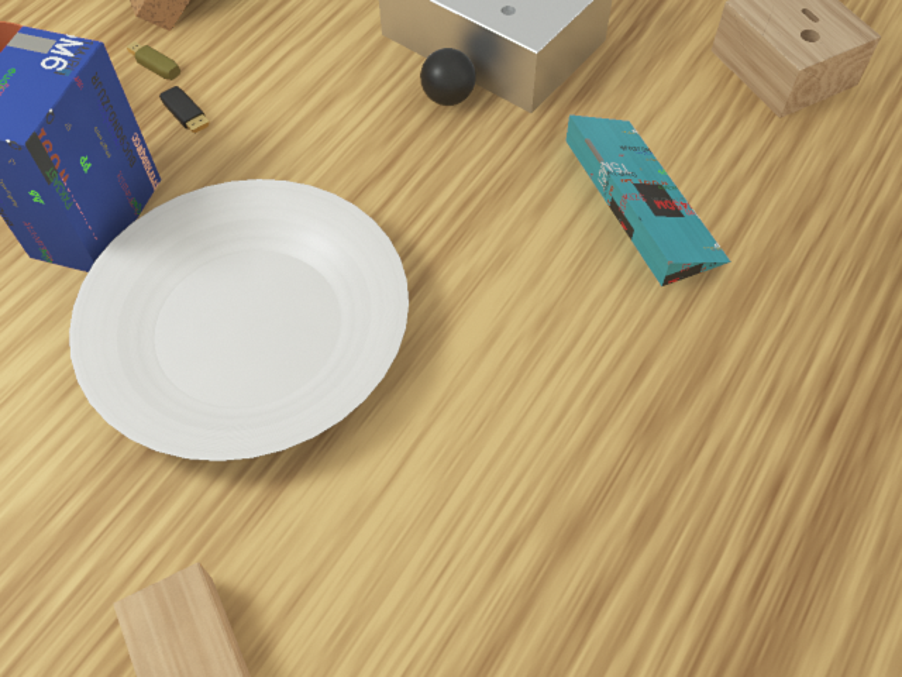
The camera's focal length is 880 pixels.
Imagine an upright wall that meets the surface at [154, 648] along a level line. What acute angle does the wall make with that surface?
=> 90 degrees
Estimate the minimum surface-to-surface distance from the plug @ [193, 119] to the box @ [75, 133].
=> 44 mm
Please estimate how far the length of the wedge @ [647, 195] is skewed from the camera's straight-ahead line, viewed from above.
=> 21 degrees
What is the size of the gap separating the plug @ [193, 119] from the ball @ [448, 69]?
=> 154 mm
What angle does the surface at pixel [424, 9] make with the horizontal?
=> 90 degrees
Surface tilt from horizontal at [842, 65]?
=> 90 degrees
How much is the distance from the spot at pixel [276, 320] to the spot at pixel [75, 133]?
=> 156 mm
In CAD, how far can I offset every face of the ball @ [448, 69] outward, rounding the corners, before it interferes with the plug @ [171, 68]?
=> 183 mm
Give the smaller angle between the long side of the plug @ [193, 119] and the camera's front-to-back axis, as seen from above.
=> 38 degrees
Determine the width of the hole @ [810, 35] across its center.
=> 14 mm
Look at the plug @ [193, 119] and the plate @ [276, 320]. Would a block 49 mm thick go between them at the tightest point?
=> Yes
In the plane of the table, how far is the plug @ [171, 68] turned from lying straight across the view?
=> 37 degrees
